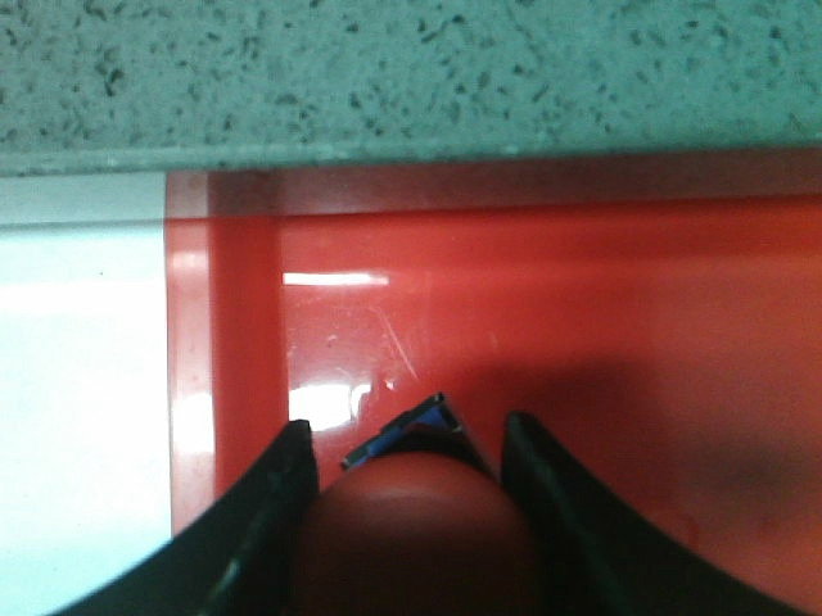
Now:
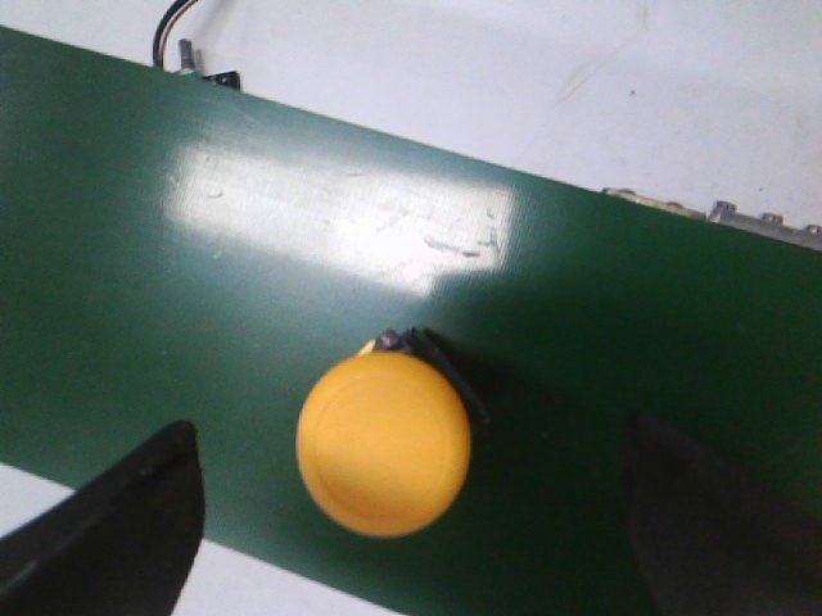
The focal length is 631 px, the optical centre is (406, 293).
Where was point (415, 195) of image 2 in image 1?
out of view
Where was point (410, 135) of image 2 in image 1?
out of view
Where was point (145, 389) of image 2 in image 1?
out of view
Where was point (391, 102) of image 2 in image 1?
out of view
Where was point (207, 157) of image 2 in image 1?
out of view
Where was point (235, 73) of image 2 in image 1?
out of view
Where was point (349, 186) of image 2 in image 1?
out of view
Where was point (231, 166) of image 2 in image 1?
out of view
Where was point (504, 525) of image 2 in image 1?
out of view
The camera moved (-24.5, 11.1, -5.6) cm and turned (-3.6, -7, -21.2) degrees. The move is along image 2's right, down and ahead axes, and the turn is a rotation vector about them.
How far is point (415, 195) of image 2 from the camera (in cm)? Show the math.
Same point in image 1: out of view, so can't triangulate
Depth by eye: about 21.2 cm
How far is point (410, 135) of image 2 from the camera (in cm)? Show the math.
Same point in image 1: out of view, so can't triangulate
Depth by eye: about 28.3 cm
